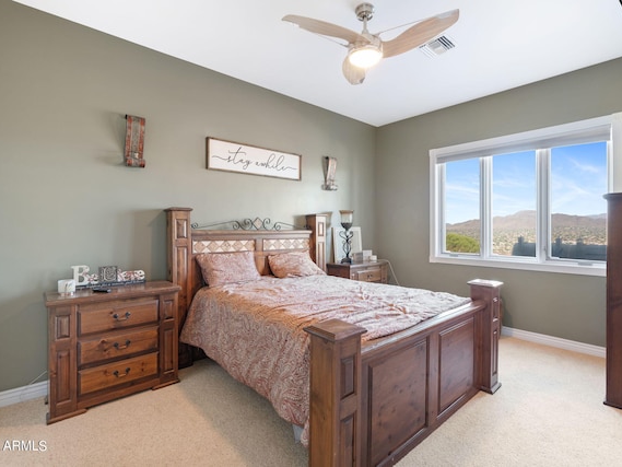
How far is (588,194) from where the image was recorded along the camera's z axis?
3.35 meters

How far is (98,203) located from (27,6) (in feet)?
5.13

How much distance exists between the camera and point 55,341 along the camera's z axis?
7.02 feet

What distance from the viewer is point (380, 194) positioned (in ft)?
17.1

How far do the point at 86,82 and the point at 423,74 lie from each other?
326 centimetres

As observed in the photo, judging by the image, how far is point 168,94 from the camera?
3.14m

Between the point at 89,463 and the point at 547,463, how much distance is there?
255cm

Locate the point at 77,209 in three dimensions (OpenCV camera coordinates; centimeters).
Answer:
(-196, -20, 267)

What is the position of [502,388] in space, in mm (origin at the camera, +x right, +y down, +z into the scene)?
(1572, 1273, 2528)

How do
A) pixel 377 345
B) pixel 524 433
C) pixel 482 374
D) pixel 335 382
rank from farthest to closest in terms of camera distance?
pixel 482 374, pixel 524 433, pixel 377 345, pixel 335 382

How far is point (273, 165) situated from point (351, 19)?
1836 millimetres

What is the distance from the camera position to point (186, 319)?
300cm

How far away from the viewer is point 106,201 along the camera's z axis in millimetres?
2804

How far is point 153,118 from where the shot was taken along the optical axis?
3041 mm

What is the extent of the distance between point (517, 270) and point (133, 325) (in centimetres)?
414

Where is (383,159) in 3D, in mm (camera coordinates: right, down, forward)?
(1208, -1240, 5179)

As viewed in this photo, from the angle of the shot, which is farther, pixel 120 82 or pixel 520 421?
pixel 120 82

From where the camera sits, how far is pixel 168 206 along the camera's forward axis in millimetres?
3138

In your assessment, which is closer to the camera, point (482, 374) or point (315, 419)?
point (315, 419)

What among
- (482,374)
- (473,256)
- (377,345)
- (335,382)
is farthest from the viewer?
(473,256)

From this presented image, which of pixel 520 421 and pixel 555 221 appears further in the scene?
pixel 555 221

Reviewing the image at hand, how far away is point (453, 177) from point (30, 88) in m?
4.68

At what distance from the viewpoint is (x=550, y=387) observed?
2555 mm
